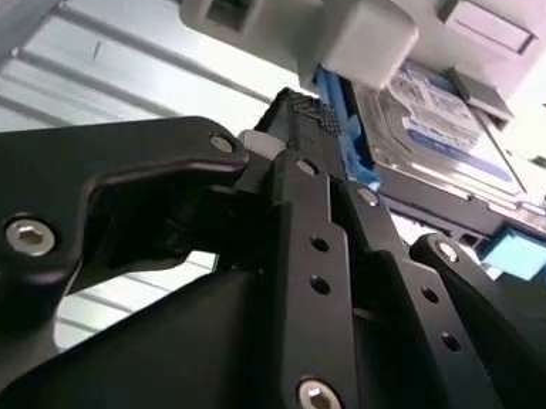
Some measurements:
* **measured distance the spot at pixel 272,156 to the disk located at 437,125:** 17.0 centimetres
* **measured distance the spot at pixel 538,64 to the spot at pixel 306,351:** 35.5 centimetres
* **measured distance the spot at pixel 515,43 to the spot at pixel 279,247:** 30.5 centimetres
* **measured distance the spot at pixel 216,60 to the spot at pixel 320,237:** 28.4 centimetres
